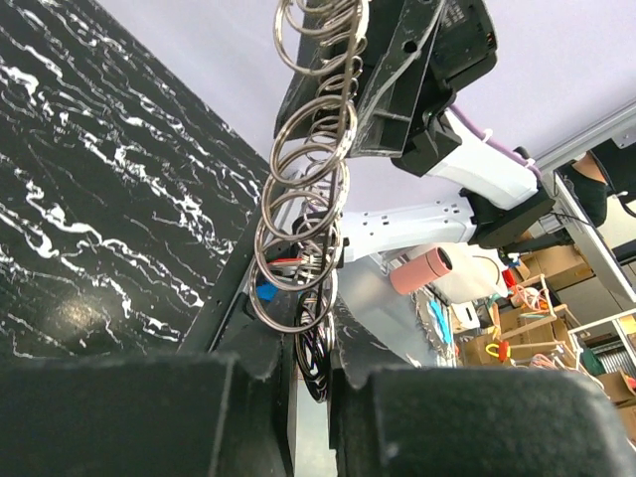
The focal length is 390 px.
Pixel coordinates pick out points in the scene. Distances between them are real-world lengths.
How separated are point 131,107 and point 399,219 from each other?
44.4cm

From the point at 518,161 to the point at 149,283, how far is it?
486 mm

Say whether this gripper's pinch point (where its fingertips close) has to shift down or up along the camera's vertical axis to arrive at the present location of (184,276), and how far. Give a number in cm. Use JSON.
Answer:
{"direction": "down", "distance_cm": 2.7}

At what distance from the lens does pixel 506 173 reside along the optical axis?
469mm

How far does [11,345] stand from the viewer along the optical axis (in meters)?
0.345

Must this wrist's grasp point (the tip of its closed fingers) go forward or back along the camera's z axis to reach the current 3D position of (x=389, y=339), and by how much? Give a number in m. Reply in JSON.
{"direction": "back", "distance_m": 0.061}

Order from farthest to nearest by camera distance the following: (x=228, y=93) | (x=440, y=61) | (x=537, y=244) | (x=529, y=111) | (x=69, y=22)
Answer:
1. (x=537, y=244)
2. (x=228, y=93)
3. (x=529, y=111)
4. (x=69, y=22)
5. (x=440, y=61)

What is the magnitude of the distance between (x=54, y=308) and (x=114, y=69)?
414 millimetres

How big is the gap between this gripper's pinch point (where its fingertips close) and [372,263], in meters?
0.760

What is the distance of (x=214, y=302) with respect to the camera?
533 millimetres

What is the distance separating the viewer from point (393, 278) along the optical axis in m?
0.918

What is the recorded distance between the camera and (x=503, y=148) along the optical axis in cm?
47.2

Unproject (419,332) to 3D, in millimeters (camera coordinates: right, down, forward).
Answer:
(233, 210, 898)

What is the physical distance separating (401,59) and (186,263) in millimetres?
404

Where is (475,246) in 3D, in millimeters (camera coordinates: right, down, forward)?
(423, 13, 1047)

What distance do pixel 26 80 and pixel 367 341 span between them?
0.597 meters

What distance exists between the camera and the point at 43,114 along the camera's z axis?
480 mm

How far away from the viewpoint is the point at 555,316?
10.829ft

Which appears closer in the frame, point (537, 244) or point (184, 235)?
point (184, 235)

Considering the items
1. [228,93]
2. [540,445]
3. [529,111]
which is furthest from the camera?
[228,93]

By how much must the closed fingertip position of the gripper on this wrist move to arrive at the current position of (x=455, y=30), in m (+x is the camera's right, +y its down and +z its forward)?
(0.107, -0.183, 0.148)

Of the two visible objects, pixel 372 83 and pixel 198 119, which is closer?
pixel 372 83

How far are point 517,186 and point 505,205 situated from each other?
0.034 meters

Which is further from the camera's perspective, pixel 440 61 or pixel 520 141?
pixel 520 141

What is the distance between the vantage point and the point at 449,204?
0.557 m

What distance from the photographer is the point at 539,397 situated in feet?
0.106

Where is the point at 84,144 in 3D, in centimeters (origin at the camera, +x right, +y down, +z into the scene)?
(-30.7, -12.8, 50.2)
